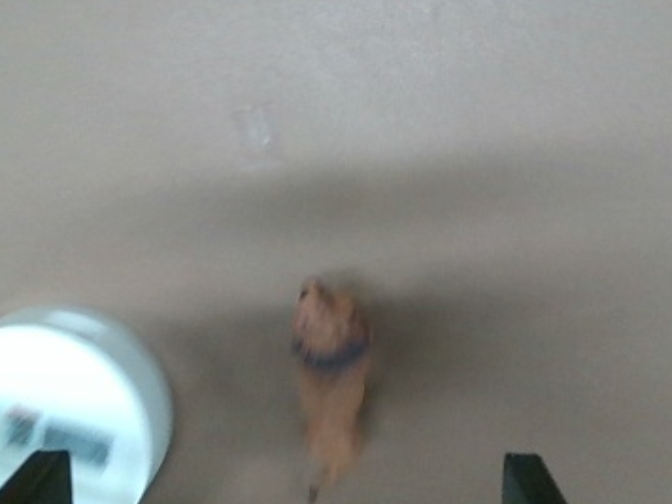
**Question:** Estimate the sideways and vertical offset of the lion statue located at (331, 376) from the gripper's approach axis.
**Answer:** In the tool frame, pointing the fingers straight at the lion statue located at (331, 376) calls for a shift of 8 millimetres to the right and 26 millimetres down.

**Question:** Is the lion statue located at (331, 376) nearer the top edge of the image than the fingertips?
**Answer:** Yes.

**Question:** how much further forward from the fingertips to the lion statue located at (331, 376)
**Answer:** Moving straight along its axis, the tool tip reaches the level of the lion statue located at (331, 376) after 139 millimetres.

